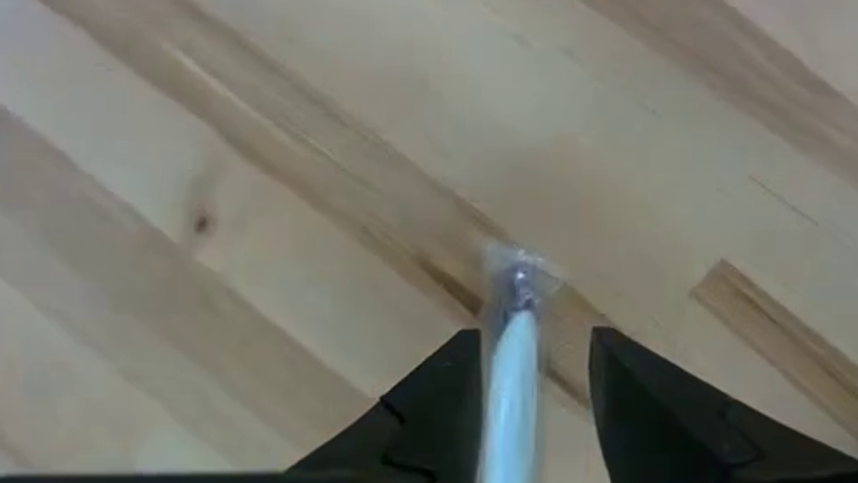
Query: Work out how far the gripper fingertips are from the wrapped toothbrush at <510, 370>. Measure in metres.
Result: 0.034 m.
